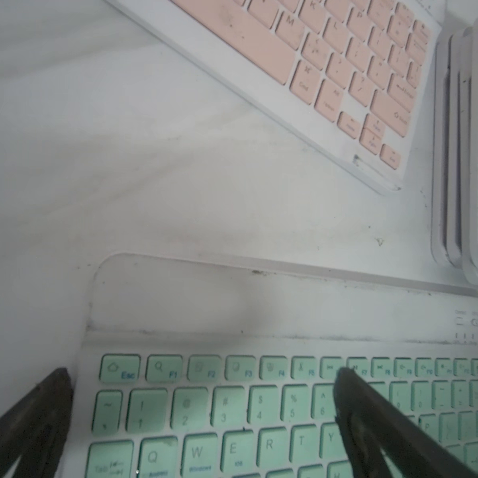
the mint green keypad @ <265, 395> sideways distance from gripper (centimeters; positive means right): 2.6
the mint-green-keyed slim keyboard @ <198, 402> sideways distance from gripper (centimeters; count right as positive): -0.3
